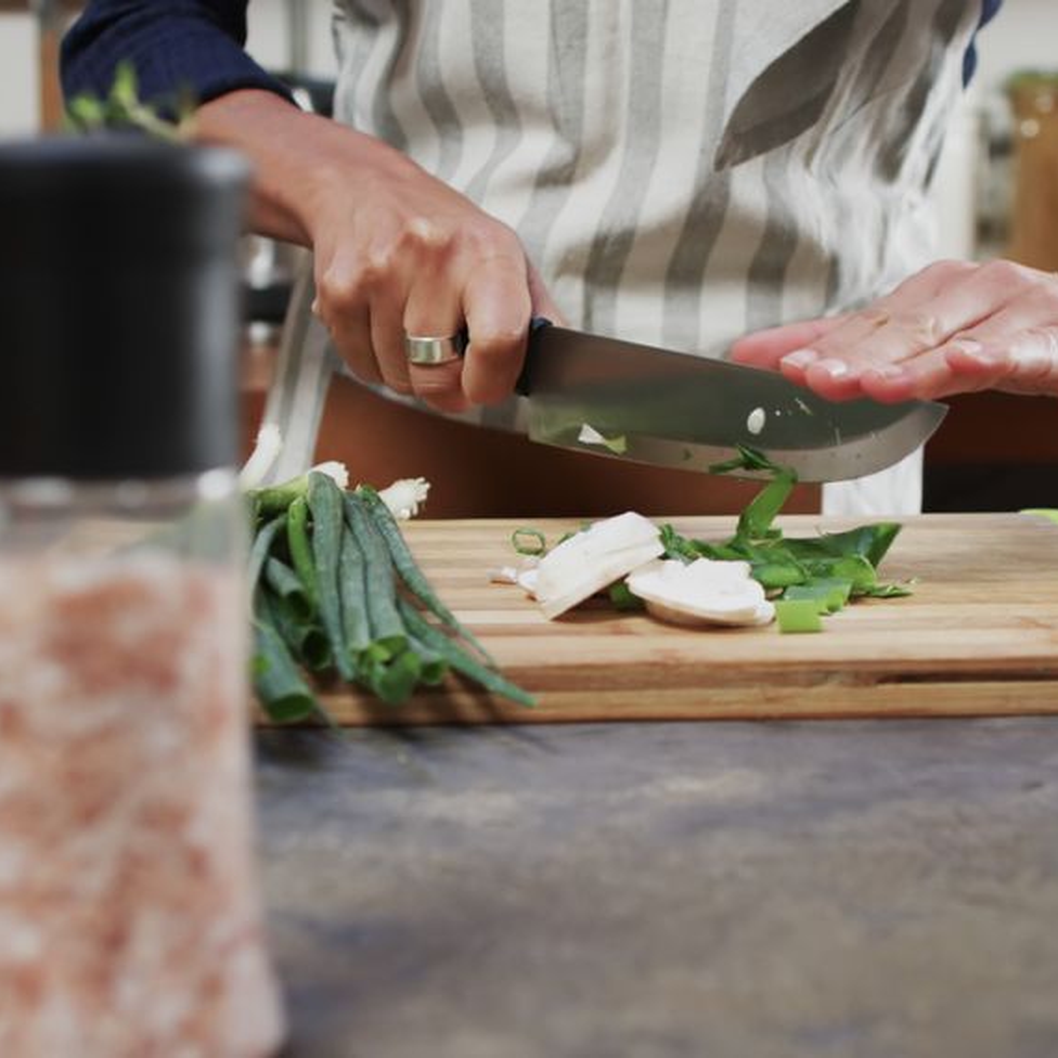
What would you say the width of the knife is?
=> about 46 mm
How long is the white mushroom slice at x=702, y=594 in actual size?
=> about 54 mm
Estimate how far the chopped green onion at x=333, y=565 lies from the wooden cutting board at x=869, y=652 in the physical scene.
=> about 184 mm
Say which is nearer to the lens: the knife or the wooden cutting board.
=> the wooden cutting board
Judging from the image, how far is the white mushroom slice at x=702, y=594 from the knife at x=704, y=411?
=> about 188 mm
